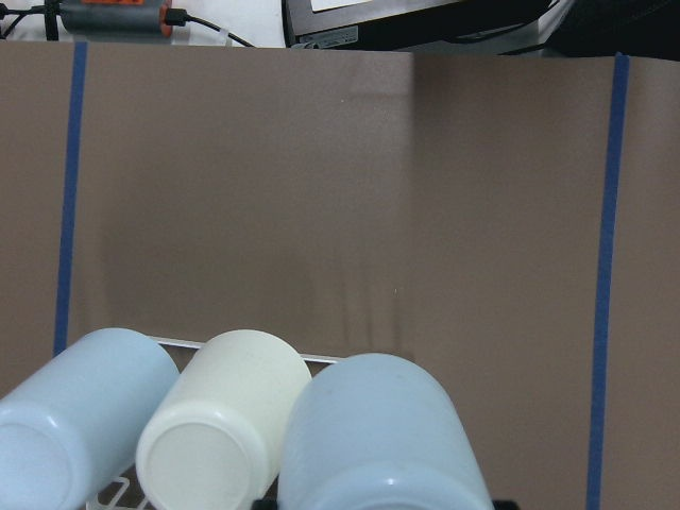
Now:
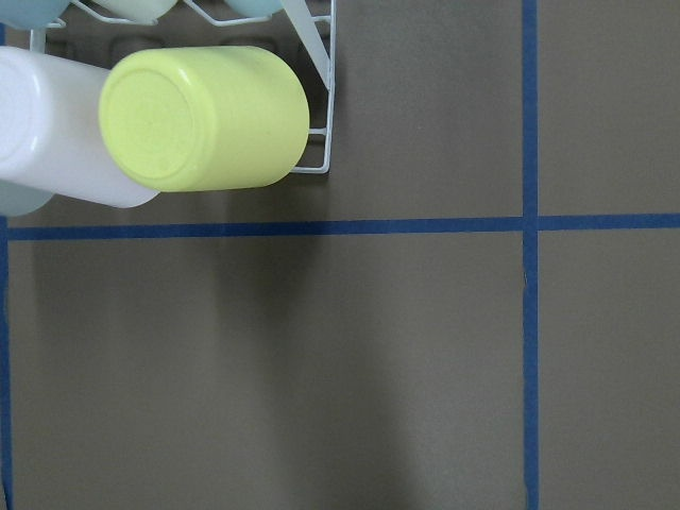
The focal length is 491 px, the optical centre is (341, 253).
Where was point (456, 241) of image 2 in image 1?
out of view
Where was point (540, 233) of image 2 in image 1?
out of view
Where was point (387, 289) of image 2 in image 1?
out of view
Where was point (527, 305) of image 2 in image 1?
out of view
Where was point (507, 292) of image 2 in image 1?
out of view
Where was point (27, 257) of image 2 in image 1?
out of view
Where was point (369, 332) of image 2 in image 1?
out of view
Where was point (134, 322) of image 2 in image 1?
out of view
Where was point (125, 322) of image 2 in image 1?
out of view
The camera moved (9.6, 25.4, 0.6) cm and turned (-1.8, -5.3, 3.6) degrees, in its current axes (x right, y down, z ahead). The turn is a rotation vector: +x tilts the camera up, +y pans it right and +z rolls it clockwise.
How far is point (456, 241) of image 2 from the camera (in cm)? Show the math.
Match in image 1: out of view, so can't triangulate
Estimated depth ~ 34.2 cm
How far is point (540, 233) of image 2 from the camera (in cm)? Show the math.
Match in image 1: out of view, so can't triangulate
Estimated depth ~ 33.5 cm
